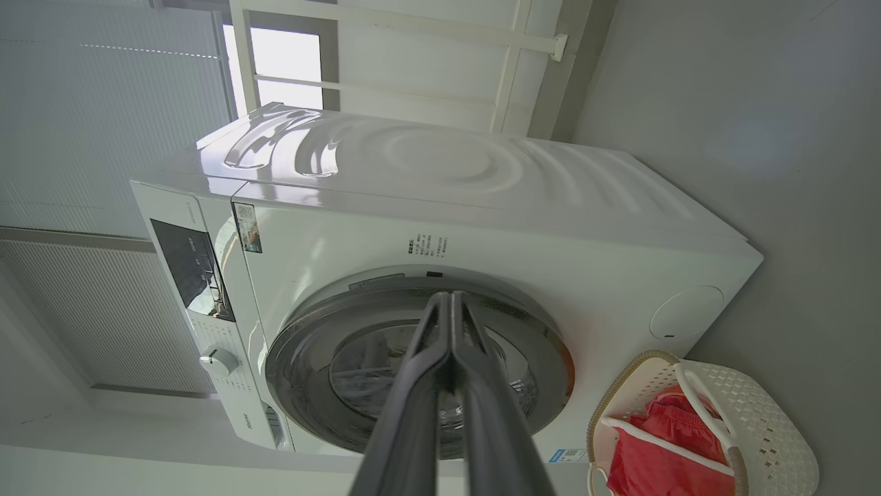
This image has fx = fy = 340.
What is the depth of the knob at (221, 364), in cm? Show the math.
Real span ≈ 5.5 cm
Endpoints: (205, 351), (231, 372)
Span in pixels = sqrt((231 - 205)^2 + (372 - 351)^2) = 33 px
Depth = focal length * real span / span in pixels = 340 * 5.5 / 33 = 56.7 cm
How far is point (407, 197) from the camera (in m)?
0.444
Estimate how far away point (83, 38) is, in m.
1.165
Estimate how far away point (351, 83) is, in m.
1.213
